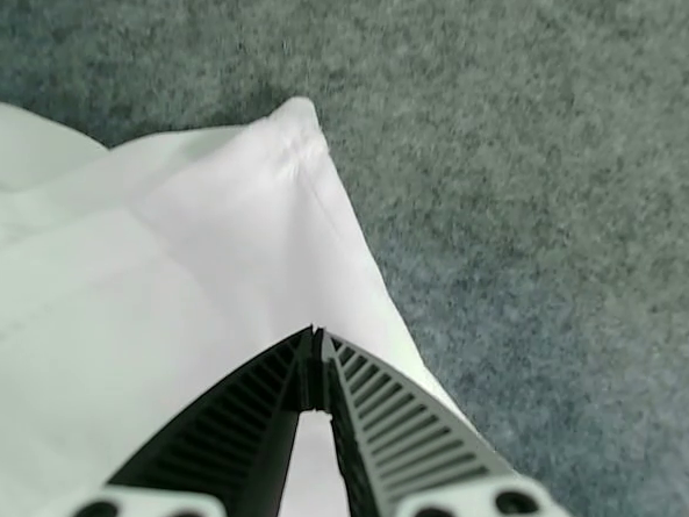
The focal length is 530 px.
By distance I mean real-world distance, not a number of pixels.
Input: how far apart the spot at [182, 436] and the spot at [453, 461]
Output: 1.8 inches
Input: Can you see whether the spot at [483, 498] or the spot at [275, 409] is farther from the camera?
Output: the spot at [275, 409]
Input: Compute the depth of the spot at [481, 493] in camera coordinates.
Output: 2.9 inches
Input: How far does the camera sit from the spot at [182, 436]?
Output: 3.5 inches
Input: Camera distance of the spot at [176, 436]?
Output: 3.5 inches
Input: What is the distance between the camera and the spot at [407, 386]?
Output: 4.1 inches
